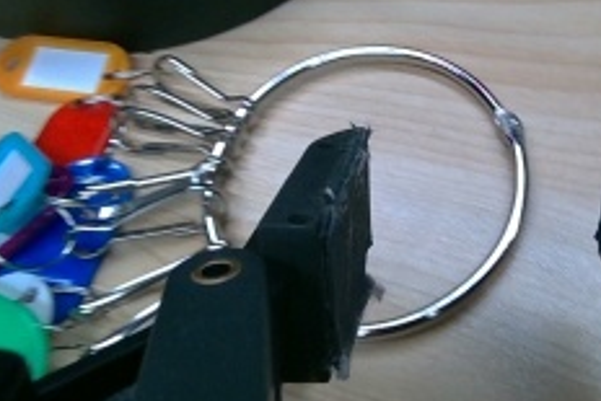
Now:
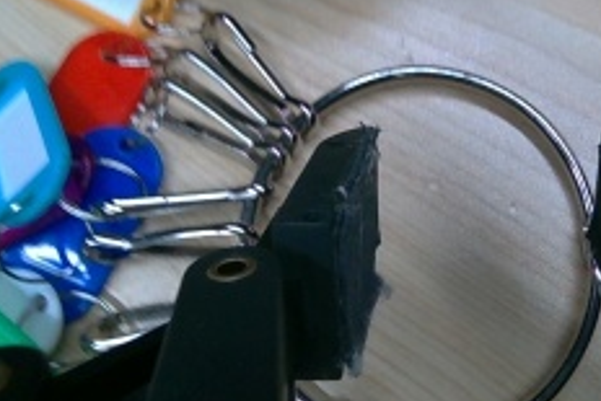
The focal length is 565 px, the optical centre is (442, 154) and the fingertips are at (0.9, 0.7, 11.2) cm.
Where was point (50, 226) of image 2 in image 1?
[37, 236]
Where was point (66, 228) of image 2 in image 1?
[48, 240]
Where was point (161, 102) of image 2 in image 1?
[126, 132]
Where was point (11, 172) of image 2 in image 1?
[1, 200]
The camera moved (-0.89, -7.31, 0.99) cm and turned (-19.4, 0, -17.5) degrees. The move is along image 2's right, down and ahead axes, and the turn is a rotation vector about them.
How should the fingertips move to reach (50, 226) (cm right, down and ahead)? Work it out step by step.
Same point in image 1: (37, 236)
Lens distortion: small
With the camera's turn undone = (37, 236) rotated by (19.4, 0, 17.5) degrees = (42, -88)
Parallax in y = -88 - 226 = -314 px
Pixels from centre = -88 - 154 = -242 px
Depth = (focal length * move down - pixels from centre * move ahead) / parallax = (565 * (-7.31) - (-242) * 0.99) / (-314) = (-4130.15 - (-239.58)) / (-314) = -3890.57 / (-314) = 12.4 cm
Right of the camera = (x - centre x) * depth / focal length = (50 - 442) * 12.4 / 565 = -8.6 cm
Down from the camera = (y - centre y) * depth / focal length = (226 - 154) * 12.4 / 565 = 1.6 cm
From the fingertips = (right, down, depth) - fingertips = (-8.6, 1.6, 12.4) - (0.9, 0.7, 11.2) = (-9.5, 0.9, 1.2) cm
Is that point where the fingertips would close? no
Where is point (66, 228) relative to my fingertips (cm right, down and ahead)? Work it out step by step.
Same point in image 1: (48, 240)
Lens distortion: small
With the camera's turn undone = (48, 240) rotated by (19.4, 0, 17.5) degrees = (53, -80)
Parallax in y = -80 - 228 = -308 px
Pixels from centre = -80 - 154 = -234 px
Depth = (focal length * move down - pixels from centre * move ahead) / parallax = (565 * (-7.31) - (-234) * 0.99) / (-308) = (-4130.15 - (-231.66)) / (-308) = -3898.49 / (-308) = 12.7 cm
Right of the camera = (x - centre x) * depth / focal length = (66 - 442) * 12.7 / 565 = -8.5 cm
Down from the camera = (y - centre y) * depth / focal length = (228 - 154) * 12.7 / 565 = 1.7 cm
From the fingertips = (right, down, depth) - fingertips = (-8.5, 1.7, 12.7) - (0.9, 0.7, 11.2) = (-9.4, 1.0, 1.5) cm
Is that point where the fingertips would close? no
